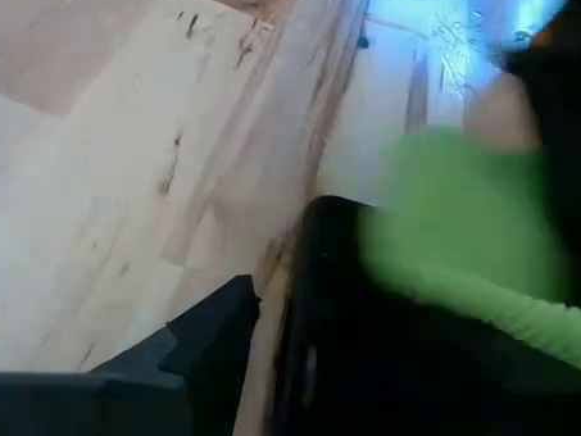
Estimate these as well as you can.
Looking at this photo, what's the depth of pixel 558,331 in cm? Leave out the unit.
7.2
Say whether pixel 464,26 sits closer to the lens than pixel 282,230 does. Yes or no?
no
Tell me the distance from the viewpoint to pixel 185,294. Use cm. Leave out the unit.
9.1
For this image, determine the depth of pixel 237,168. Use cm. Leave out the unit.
11.1
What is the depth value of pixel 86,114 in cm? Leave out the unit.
11.0
